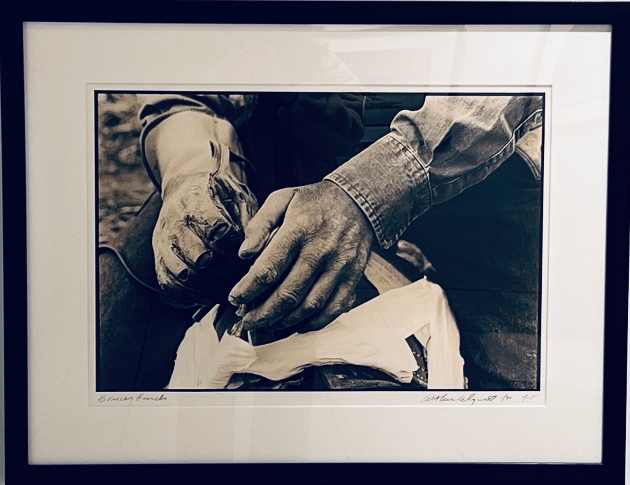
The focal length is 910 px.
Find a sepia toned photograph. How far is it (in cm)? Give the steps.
Position in the image: (318, 239)
Edge pixels: (97, 242), (542, 239)
Span in pixels = sqrt((542 - 97)^2 + (242 - 239)^2) = 445 px
Actual span ≈ 35.5 cm
Distance = focal length * actual span / span in pixels = 910 * 35.5 / 445 = 72.6 cm
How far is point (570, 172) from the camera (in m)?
0.730
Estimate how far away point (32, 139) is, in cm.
71.6
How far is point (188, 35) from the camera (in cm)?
71.5
